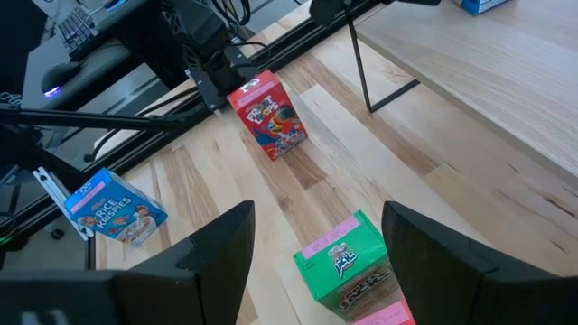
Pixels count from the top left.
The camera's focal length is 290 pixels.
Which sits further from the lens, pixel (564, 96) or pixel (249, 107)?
pixel (249, 107)
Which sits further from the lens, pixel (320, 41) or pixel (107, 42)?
pixel (107, 42)
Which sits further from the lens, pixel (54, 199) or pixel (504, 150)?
pixel (54, 199)
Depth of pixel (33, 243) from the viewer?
58.3 cm
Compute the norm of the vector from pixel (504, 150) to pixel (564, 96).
16.0 cm
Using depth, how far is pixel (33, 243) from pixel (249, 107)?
55.2 cm
